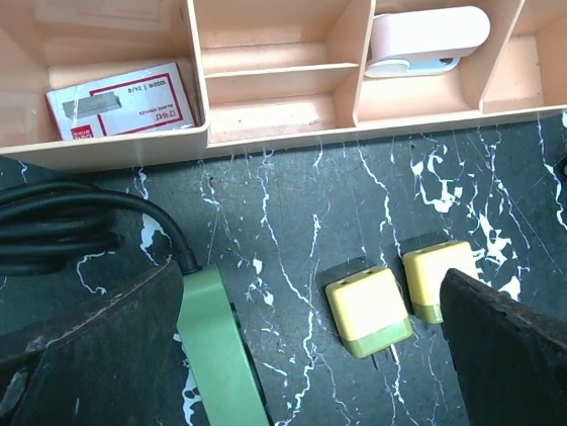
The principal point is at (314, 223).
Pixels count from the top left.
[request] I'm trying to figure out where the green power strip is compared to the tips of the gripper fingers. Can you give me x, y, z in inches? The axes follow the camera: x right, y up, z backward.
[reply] (-1.7, -2.2, -2.8)
